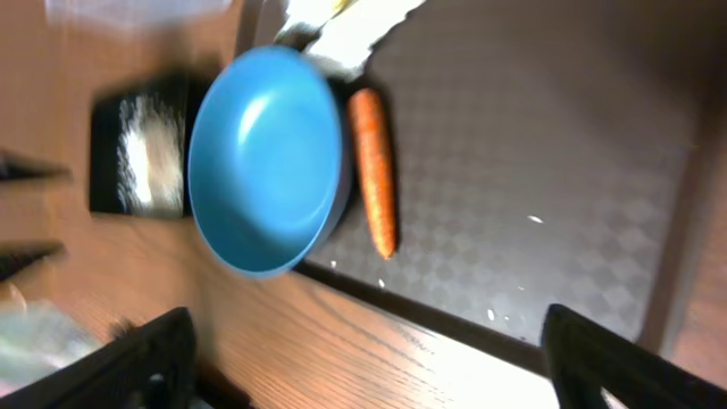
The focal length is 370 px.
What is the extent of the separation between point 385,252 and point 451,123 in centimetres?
11.2

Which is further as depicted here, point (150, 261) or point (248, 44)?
point (150, 261)

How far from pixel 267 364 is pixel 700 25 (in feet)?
1.407

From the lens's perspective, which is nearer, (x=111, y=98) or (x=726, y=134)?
(x=726, y=134)

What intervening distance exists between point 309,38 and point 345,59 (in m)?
0.056

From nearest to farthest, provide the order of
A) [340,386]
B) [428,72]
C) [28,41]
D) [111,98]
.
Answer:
[428,72]
[340,386]
[111,98]
[28,41]

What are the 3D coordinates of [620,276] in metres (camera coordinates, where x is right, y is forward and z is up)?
(0.154, 0.216, -0.044)

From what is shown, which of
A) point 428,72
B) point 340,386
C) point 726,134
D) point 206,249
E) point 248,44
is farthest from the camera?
point 206,249

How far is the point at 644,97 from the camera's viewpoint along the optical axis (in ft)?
0.694

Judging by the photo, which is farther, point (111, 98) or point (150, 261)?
point (111, 98)

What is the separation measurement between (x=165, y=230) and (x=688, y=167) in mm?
545

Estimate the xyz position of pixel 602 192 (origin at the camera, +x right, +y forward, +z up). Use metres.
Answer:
(0.147, 0.222, 0.006)

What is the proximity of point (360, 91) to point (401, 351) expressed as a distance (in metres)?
0.213

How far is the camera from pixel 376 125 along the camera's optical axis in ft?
0.958

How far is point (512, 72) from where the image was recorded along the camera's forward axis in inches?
9.98

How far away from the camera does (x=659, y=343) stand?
0.666ft

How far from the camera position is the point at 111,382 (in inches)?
2.54

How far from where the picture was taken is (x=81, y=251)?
670mm

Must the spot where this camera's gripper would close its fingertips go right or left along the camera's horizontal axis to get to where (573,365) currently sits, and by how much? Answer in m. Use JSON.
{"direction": "right", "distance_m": 0.048}

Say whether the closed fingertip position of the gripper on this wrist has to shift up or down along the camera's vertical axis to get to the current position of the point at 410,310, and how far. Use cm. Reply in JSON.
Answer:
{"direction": "down", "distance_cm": 5.0}

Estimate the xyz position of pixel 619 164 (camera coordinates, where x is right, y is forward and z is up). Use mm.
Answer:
(155, 218, 23)

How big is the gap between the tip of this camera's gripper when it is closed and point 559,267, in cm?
18.9

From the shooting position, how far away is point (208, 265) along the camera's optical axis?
44.6 centimetres

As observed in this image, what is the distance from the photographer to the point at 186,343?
9.2 cm

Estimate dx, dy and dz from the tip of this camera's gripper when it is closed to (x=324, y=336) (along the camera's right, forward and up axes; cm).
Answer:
(-3.3, 24.8, -9.0)

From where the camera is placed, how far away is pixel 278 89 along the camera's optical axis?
364 millimetres

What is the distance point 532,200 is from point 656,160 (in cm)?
6.9
